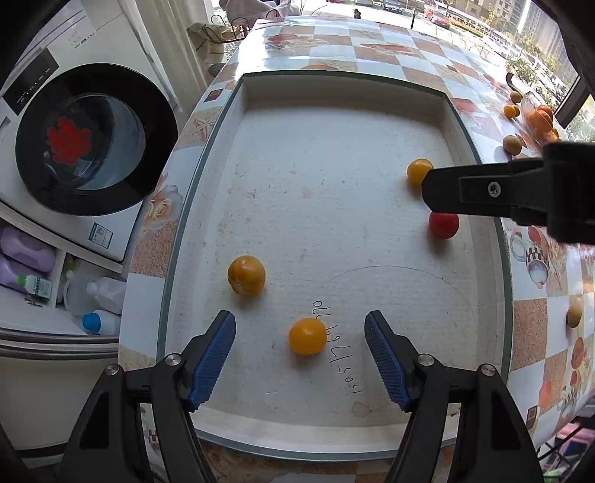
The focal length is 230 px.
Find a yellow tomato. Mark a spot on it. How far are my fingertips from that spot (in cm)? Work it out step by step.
Where the fingertips would meet: at (299, 313), depth ≈ 13.1 cm
Yellow tomato: at (308, 335), depth ≈ 11.6 cm
Ahead = object depth - fingertip depth = 11.6 - 13.1 = -1.5 cm
Right of the fingertips ≈ 0.5 cm
Down from the fingertips ≈ 0.8 cm
Straight-line distance = sqrt(ahead^2 + right^2 + down^2) = sqrt((-1.5)^2 + 0.5^2 + 0.8^2) = 1.8 cm
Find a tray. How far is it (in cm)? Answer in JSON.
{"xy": [346, 87], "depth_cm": 17.9}
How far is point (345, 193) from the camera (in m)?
0.16
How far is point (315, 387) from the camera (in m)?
0.12
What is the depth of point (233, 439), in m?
0.09
